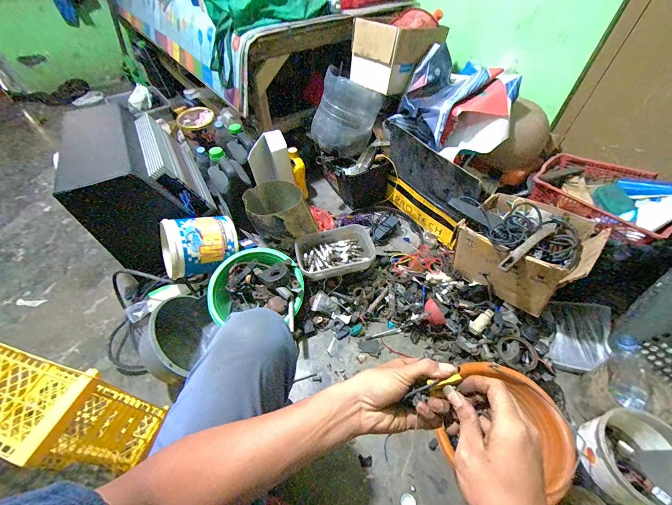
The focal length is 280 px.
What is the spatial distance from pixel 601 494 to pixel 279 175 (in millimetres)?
1182

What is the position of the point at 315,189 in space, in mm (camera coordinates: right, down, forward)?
(-98, -307, 1377)

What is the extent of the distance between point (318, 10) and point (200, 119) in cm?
60.2

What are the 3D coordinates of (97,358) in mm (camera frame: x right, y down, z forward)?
(-690, 305, 821)

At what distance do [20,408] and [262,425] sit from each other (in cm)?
48.0

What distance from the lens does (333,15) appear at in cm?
100.2

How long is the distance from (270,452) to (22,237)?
4.985ft

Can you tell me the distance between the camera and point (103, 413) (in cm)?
56.2

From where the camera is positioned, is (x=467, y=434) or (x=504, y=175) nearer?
(x=467, y=434)

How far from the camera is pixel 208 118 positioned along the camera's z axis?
3.907 ft

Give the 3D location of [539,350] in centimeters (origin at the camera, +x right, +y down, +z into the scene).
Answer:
(55.4, 26.8, 77.1)

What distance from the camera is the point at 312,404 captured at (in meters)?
0.332

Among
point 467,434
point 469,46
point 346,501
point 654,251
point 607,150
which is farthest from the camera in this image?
point 469,46

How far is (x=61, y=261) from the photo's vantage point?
42.05 inches

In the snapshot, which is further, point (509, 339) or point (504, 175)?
point (504, 175)

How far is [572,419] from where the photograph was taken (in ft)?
2.340

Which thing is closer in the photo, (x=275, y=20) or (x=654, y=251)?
(x=654, y=251)

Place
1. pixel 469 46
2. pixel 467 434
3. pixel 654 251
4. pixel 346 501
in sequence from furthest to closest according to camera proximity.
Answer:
pixel 469 46, pixel 654 251, pixel 346 501, pixel 467 434

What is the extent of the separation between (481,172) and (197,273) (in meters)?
0.980

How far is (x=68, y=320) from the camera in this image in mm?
919

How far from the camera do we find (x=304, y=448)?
1.025 ft

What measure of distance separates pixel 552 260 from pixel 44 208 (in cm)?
188.6

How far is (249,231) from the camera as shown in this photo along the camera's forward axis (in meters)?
1.055
